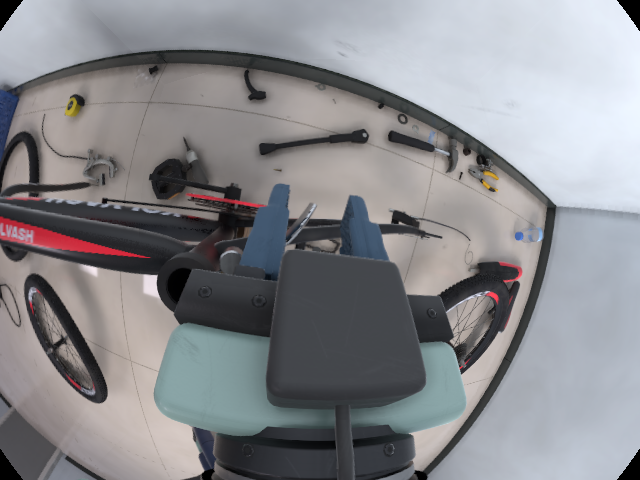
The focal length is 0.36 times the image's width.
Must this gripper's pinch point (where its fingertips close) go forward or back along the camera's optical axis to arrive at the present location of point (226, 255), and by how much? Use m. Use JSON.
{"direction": "back", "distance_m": 0.021}

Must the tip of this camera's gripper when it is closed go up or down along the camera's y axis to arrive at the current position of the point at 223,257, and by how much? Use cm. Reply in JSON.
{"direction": "down", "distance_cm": 3.4}

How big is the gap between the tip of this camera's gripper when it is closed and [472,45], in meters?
0.41

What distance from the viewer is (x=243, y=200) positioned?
51.5 centimetres

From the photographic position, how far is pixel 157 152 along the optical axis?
1.492 feet

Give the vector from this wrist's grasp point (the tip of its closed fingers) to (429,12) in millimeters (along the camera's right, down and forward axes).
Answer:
(171, -328, 43)

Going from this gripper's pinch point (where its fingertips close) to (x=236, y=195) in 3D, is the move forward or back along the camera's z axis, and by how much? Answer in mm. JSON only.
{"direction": "forward", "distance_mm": 244}

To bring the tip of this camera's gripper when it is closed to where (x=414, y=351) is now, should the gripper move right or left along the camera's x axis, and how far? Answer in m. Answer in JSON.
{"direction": "right", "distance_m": 0.022}

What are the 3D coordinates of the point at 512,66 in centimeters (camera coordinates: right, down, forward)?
(34.6, -31.2, 22.2)

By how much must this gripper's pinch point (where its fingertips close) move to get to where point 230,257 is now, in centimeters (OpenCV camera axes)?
(-5.4, 3.4, -2.0)

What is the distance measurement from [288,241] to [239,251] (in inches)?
1.30

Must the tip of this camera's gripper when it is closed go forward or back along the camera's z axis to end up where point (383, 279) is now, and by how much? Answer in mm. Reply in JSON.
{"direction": "back", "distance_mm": 103}

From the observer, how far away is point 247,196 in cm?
51.5

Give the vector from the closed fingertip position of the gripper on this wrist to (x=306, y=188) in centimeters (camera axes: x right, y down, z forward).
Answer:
(-3.0, -9.9, 38.1)

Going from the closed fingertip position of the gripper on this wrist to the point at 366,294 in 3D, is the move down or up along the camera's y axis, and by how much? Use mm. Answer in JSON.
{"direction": "down", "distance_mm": 35}

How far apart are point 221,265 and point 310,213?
2.62 inches

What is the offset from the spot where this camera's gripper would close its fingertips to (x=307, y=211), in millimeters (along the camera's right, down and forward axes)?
(-6, 4, -6)

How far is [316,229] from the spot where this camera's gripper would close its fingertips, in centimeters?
10.9

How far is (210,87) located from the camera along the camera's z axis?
17.95 inches
